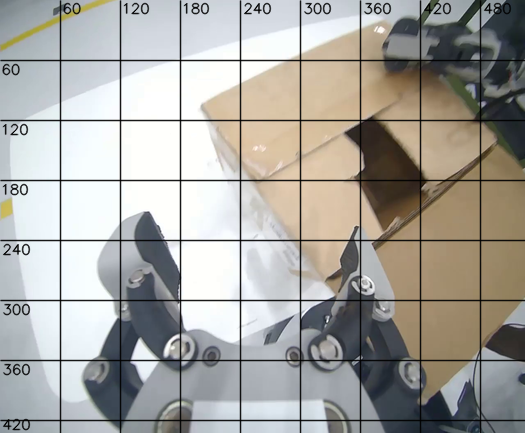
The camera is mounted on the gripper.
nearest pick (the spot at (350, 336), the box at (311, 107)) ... The spot at (350, 336)
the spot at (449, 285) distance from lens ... 0.183 m
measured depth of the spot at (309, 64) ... 0.241 m
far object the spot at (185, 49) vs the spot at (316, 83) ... The spot at (185, 49)
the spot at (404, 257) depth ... 0.193 m
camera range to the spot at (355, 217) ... 0.206 m
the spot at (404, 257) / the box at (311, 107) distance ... 0.194 m
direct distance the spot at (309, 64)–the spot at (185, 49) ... 0.505 m
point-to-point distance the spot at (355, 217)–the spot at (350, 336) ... 0.159 m
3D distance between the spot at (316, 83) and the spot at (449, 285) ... 0.268 m
